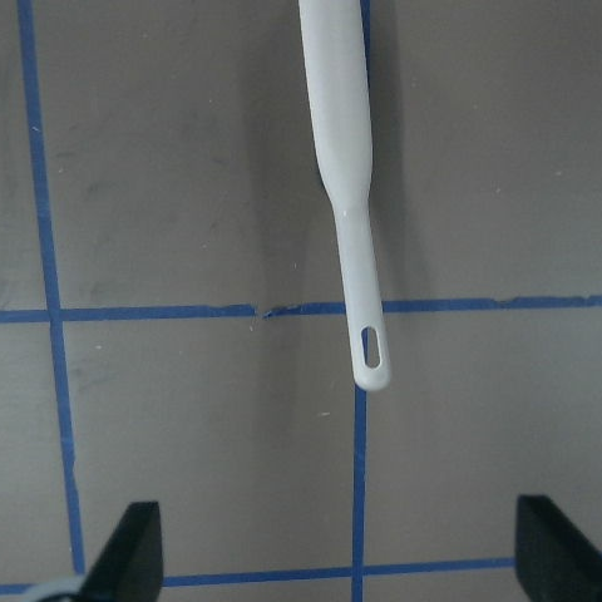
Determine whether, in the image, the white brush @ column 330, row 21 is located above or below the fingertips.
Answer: Above
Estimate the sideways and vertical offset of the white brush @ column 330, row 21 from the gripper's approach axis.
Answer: Right by 1.1 centimeters, up by 21.5 centimeters
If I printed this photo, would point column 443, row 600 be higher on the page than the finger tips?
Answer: No
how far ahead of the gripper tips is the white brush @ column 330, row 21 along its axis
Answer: About 22.6 centimeters
